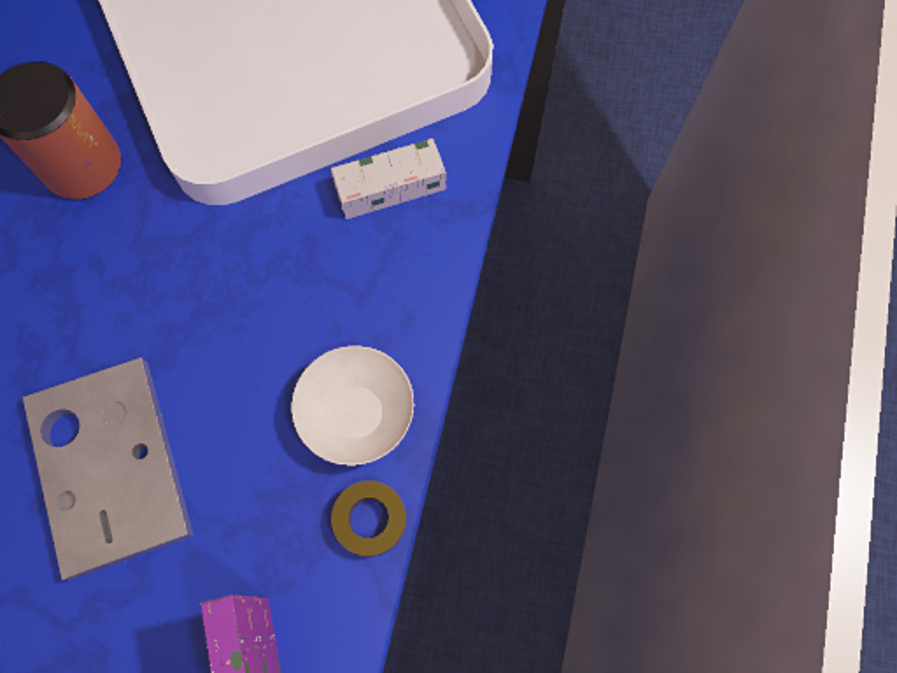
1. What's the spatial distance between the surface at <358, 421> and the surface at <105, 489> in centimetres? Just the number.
20.7
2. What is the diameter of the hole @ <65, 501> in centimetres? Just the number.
1.6
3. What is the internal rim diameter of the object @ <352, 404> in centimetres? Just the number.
9.6
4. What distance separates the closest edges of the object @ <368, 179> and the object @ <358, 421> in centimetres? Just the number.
13.2
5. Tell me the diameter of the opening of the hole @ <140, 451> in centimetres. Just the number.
1.3
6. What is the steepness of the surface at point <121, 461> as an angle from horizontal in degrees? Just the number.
0
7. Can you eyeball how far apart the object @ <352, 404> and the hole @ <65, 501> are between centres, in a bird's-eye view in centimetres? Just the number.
23.9
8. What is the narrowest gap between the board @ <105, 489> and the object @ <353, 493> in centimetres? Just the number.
11.3
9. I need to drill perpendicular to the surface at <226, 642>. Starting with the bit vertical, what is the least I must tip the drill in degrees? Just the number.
0
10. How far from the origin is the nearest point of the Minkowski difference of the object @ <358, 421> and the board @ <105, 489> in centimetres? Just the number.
10.7
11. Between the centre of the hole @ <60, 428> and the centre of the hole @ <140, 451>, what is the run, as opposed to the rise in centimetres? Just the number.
7.0
